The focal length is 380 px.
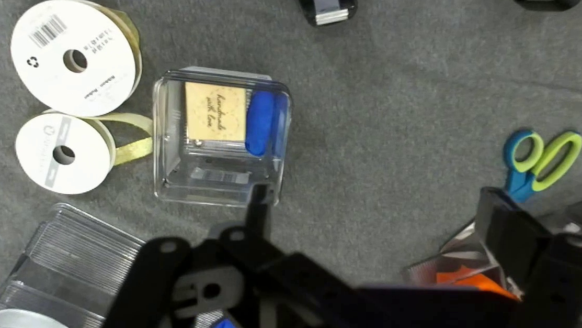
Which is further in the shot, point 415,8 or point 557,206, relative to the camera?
point 557,206

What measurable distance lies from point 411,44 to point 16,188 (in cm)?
42.4

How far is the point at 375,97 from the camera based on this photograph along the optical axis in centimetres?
39.1

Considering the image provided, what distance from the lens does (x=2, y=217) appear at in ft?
1.36

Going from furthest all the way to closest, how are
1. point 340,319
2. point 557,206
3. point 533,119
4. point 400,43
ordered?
1. point 557,206
2. point 533,119
3. point 400,43
4. point 340,319

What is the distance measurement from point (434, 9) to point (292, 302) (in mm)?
357

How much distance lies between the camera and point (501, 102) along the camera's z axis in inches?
15.91

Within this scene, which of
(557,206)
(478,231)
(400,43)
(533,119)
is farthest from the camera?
(557,206)

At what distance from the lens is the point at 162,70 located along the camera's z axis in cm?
36.7

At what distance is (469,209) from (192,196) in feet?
1.06

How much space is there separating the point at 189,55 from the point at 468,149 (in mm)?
313

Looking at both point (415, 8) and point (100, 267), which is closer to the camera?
point (415, 8)

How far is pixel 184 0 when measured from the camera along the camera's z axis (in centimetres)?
34.4

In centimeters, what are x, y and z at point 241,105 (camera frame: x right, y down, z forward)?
(-4.3, -5.1, 33.5)

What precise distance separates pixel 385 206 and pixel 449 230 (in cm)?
9.3

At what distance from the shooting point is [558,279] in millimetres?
89

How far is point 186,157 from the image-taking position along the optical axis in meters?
0.37

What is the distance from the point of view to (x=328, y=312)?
3.11 inches

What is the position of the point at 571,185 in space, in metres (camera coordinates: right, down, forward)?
(0.342, 0.026, 0.454)

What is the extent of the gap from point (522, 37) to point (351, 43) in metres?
0.18

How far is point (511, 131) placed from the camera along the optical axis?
1.373 ft

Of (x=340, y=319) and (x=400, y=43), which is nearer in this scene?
(x=340, y=319)

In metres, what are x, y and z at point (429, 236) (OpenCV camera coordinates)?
(0.170, 0.089, 0.467)
